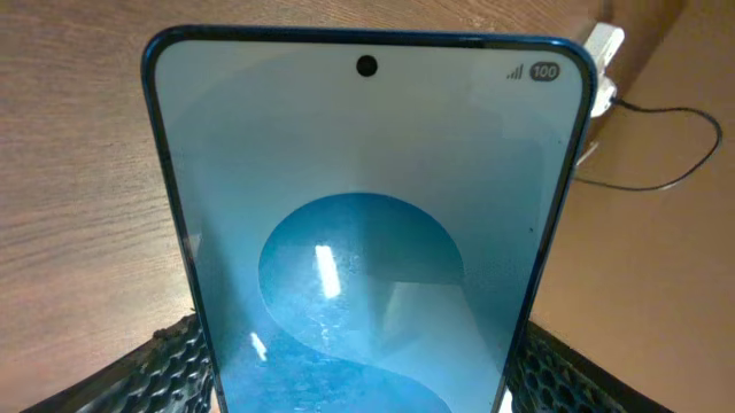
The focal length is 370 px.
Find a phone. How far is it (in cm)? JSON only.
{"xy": [369, 148], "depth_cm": 6.0}
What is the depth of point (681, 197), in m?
0.704
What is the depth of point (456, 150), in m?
0.060
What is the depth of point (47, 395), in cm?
22.7
